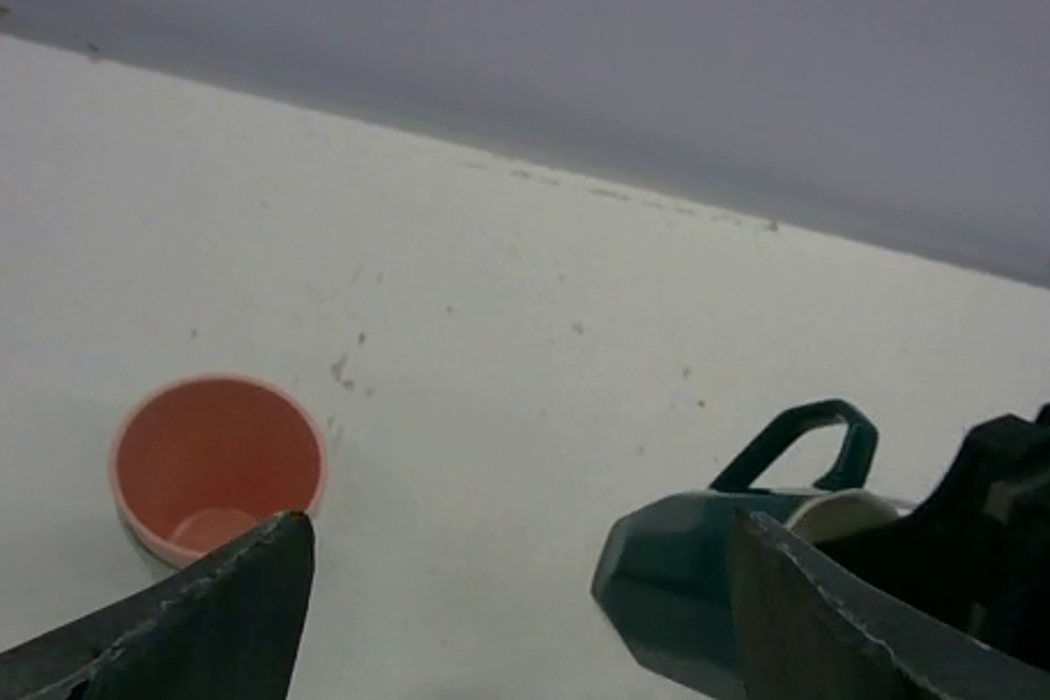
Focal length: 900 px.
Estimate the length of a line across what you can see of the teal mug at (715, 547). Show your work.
True size ≈ 11.1 cm
Edge pixels: (651, 668), (789, 410)
Size in the image = √((789 - 651)² + (668 - 410)²) = 293 px
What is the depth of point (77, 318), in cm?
55.7
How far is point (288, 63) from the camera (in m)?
0.698
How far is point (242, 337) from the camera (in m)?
0.588
